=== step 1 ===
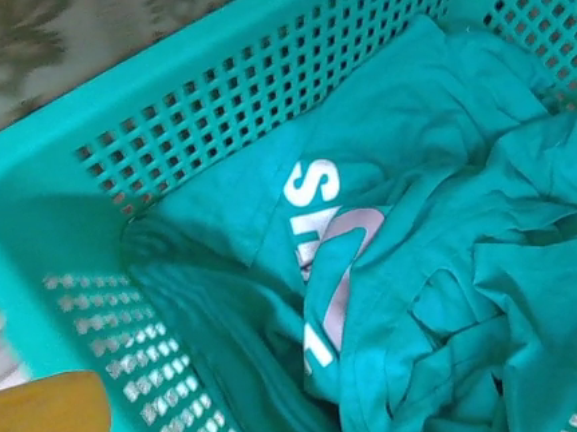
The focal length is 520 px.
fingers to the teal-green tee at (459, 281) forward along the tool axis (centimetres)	17.0
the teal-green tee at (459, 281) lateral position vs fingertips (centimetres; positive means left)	-5.4
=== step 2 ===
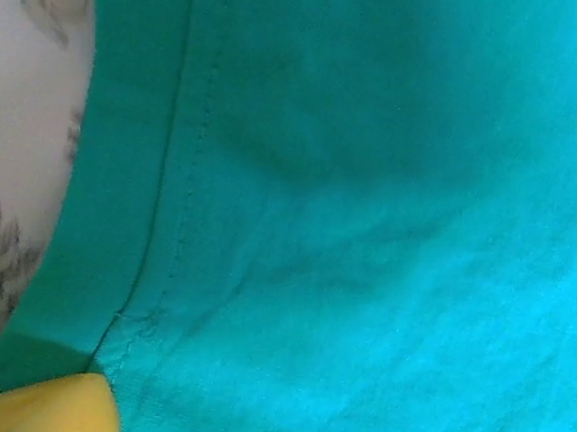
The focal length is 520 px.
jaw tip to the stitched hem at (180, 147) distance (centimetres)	5.7
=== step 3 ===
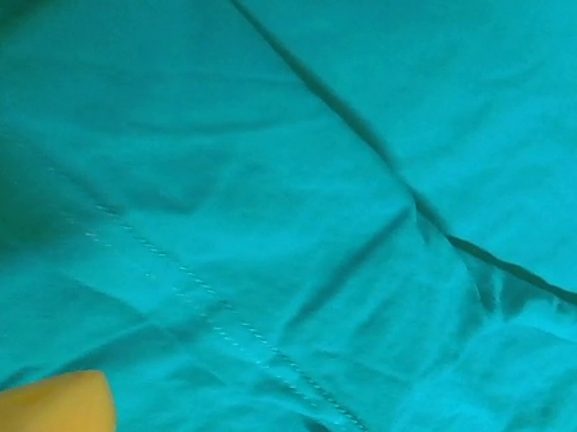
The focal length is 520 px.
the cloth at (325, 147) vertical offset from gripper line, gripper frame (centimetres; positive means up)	+1.3
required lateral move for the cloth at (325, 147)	left
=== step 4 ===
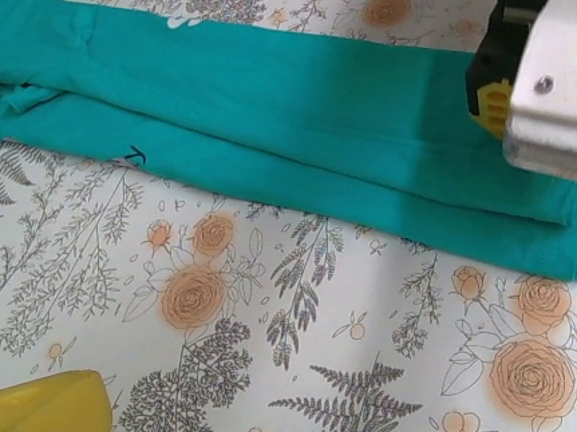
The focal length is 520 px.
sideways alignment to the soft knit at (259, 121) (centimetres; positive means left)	+7.1
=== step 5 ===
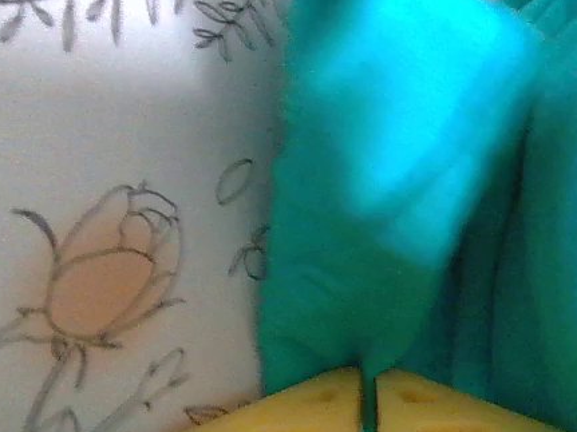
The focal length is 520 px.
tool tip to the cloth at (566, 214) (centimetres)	5.0
